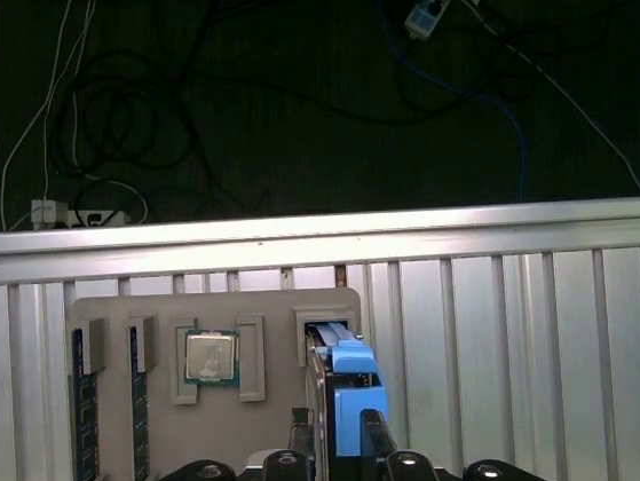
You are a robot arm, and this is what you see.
Tell me the distance between the camera and the grey holder tray at (275, 317). Tell me briefly.
Answer: Roughly 32.6cm from the viewpoint.
Give me the range from the camera to the processor chip. Tell me briefly.
Answer: 30.9cm, roughly.
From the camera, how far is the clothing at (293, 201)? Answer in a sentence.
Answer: I can't see the clothing here.
Quick one: the ribbed metal table at (520, 352) nearer the lens than the surface at (65, 25)? Answer yes or no.
Answer: Yes.
